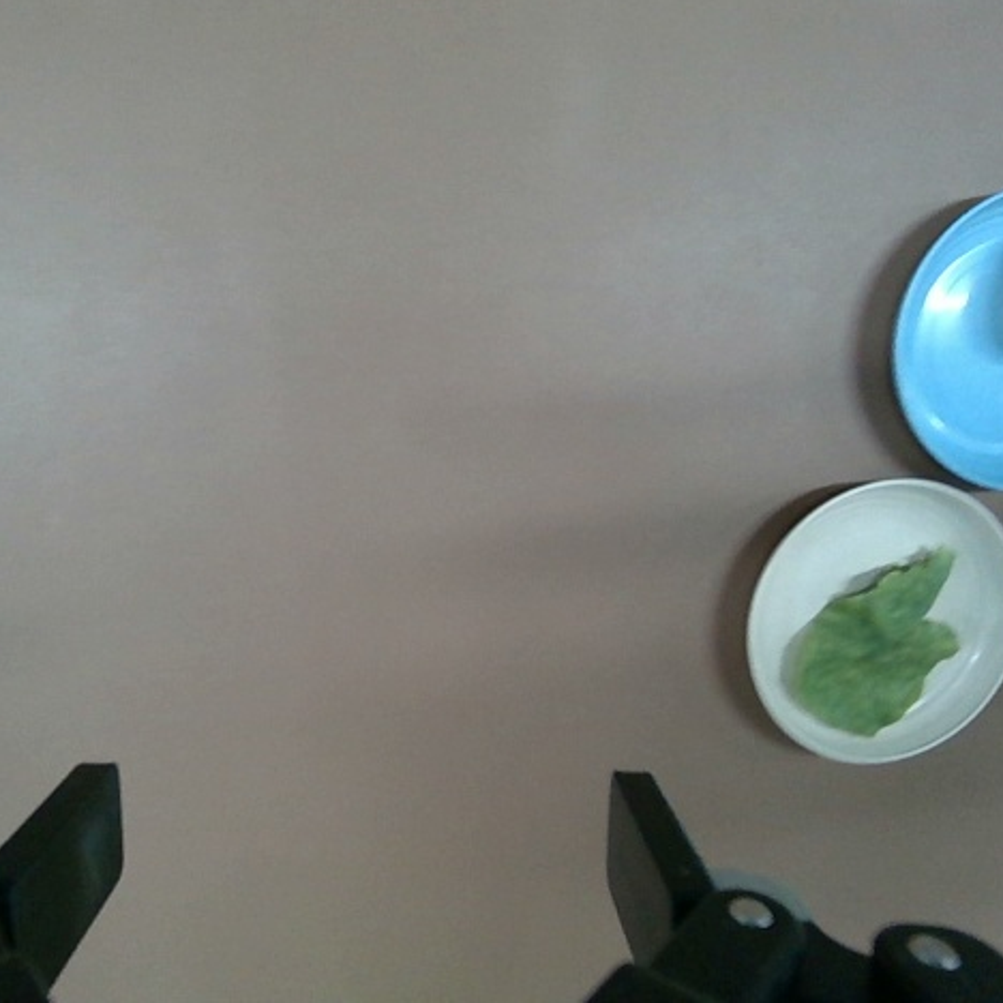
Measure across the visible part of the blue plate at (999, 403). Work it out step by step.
True size ≈ 18.8 cm
Edge pixels: (995, 196), (995, 487)
Size in pixels = 487 − 196 = 291 px
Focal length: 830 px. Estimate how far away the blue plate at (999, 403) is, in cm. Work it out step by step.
Depth = focal length × true size / size in pixels = 830 × 18.8 / 291 = 53.6 cm
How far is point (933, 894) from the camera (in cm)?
62.2
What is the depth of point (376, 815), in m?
0.57
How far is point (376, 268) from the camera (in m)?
0.51
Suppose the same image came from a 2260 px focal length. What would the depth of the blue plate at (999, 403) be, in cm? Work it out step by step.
Depth = focal length × true size / size in pixels = 2260 × 18.8 / 291 = 146.0 cm
